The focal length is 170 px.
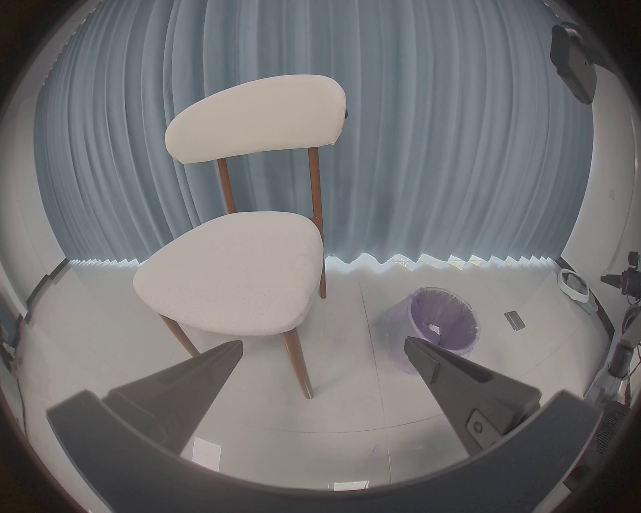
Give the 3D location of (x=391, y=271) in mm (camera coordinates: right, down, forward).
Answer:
(395, 80, 915)

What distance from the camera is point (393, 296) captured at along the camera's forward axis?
2.538 ft

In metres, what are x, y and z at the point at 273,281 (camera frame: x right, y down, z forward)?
(-0.069, 0.036, 0.253)

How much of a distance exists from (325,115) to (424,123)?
0.602 m

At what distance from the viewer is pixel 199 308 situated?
0.699 ft

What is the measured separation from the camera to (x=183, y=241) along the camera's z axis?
1.177 feet

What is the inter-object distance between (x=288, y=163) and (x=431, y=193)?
66.1cm

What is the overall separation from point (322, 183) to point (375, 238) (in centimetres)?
38.5

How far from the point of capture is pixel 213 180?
624 mm

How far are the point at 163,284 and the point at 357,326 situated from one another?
25.05 inches

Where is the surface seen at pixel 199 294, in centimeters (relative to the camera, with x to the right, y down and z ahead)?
(-18.7, 5.8, 23.2)

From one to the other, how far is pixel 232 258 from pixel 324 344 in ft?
1.533

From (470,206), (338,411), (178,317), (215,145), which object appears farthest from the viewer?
(470,206)

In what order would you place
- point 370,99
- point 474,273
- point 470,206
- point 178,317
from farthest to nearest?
point 474,273, point 470,206, point 370,99, point 178,317

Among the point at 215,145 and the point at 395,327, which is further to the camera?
the point at 395,327

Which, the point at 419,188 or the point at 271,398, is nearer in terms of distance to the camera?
the point at 271,398

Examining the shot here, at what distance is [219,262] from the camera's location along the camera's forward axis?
0.294 meters

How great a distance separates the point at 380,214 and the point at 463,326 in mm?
580

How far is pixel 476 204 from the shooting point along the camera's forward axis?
27.88 inches

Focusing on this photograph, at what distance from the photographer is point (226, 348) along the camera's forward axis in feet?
0.253

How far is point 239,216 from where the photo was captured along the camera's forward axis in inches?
18.33

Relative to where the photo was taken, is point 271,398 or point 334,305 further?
point 334,305

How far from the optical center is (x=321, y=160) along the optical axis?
0.651 metres
